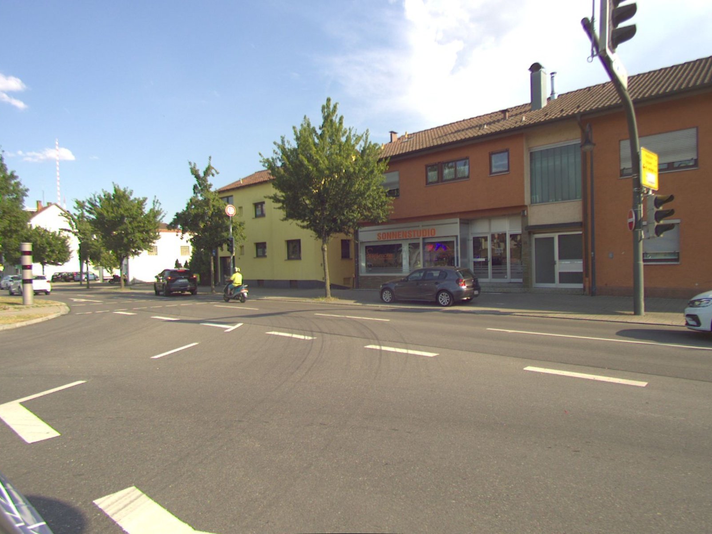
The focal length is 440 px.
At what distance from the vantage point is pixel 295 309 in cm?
1779

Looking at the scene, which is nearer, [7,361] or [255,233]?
[7,361]

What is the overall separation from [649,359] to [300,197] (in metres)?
17.4

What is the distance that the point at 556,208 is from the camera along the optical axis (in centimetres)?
1813

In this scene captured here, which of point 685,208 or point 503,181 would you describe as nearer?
point 685,208

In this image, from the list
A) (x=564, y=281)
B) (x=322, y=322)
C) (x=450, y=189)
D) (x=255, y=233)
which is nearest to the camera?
(x=322, y=322)

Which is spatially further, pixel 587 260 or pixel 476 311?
pixel 587 260

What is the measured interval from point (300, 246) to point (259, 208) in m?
5.96

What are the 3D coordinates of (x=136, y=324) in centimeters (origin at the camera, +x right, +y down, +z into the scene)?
(-649, 164, 1309)

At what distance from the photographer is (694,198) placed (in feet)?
49.3

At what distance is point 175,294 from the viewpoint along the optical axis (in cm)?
2588

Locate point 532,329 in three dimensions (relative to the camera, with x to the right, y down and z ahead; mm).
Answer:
(4403, 1502, 11088)

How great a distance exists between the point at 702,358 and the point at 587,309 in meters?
7.59

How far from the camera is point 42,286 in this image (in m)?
29.3

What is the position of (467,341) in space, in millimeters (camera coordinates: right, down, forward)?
(2305, 1501, 9187)

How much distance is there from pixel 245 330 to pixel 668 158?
15.3m

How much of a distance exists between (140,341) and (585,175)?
53.3ft

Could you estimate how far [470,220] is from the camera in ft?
69.2

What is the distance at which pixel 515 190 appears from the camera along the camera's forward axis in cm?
1880

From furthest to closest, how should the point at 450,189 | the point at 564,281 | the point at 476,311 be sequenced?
the point at 450,189, the point at 564,281, the point at 476,311

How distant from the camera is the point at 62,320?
14905 mm

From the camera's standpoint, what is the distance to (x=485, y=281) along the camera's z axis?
829 inches

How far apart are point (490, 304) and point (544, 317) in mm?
3512
